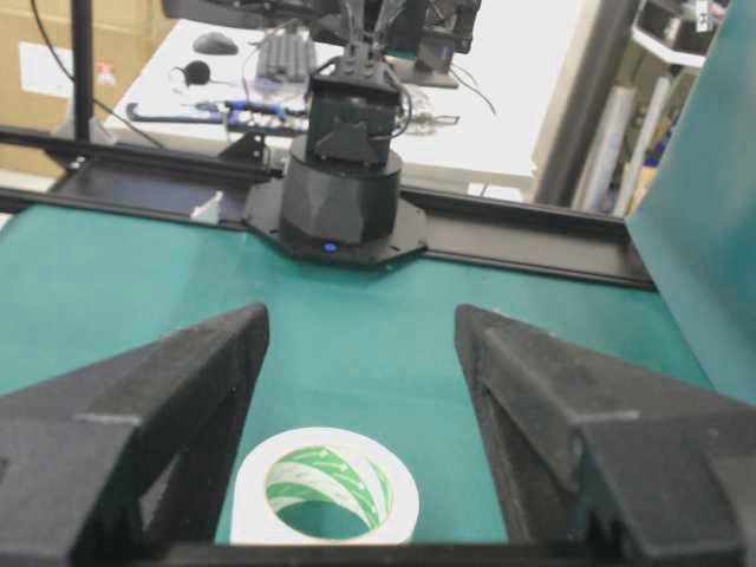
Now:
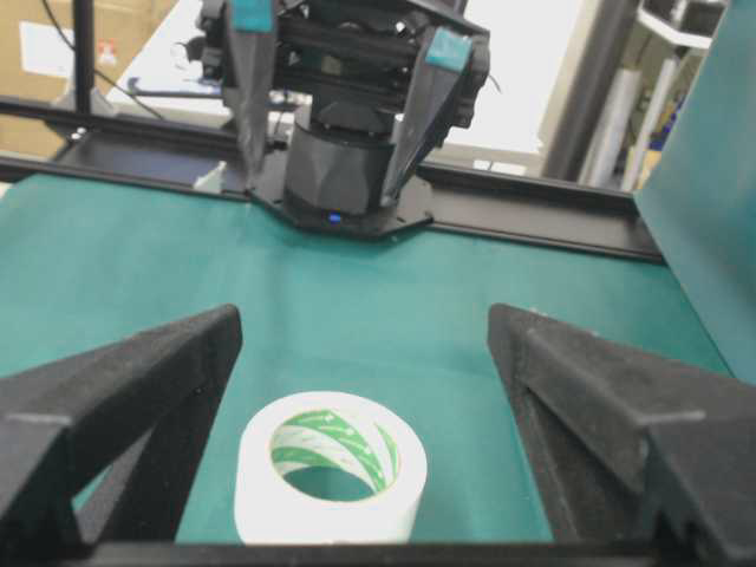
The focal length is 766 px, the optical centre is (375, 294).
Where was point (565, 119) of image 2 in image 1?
[560, 137]
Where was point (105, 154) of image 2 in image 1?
[105, 183]
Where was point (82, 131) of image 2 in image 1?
[81, 160]
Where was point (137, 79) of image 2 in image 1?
[136, 105]
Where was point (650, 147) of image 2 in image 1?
[645, 164]
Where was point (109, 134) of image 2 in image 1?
[108, 162]
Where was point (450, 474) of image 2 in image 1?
[442, 506]
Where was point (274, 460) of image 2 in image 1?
[269, 496]
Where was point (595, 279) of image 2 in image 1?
[587, 307]
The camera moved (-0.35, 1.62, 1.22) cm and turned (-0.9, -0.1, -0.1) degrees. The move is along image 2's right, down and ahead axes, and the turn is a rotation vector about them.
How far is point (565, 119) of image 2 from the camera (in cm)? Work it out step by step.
Match in image 1: (560, 137)
Lens distortion: small
Corrected for the turn = (560, 137) rotated by (0.9, 0.1, 0.1) degrees = (562, 125)
Parallax in y = 125 - 119 = 6 px, too small to triangulate
Depth: about 313.5 cm
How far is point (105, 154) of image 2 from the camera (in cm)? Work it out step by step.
Match in image 1: (105, 183)
Lens distortion: small
Corrected for the turn = (105, 183) rotated by (0.9, 0.1, 0.1) degrees = (106, 170)
Parallax in y = 170 - 154 = 16 px
Pixels from centre = 170 - 294 = -124 px
Depth = (focal length * move down - pixels from centre * move ahead) / parallax = (766 * 1.62 - (-124) * 1.22) / 16 = (1240.92 - (-151.28)) / 16 = 1392.2 / 16 = 87.0 cm
